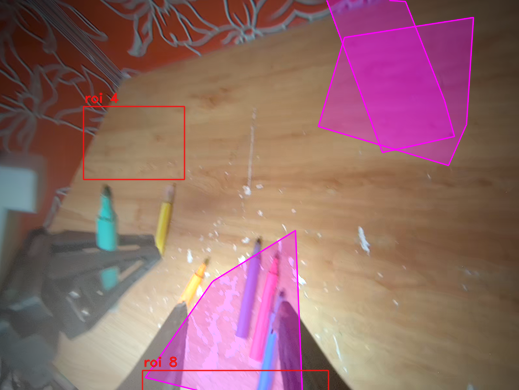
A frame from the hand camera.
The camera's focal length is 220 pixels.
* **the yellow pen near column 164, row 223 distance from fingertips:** 33.4 centimetres
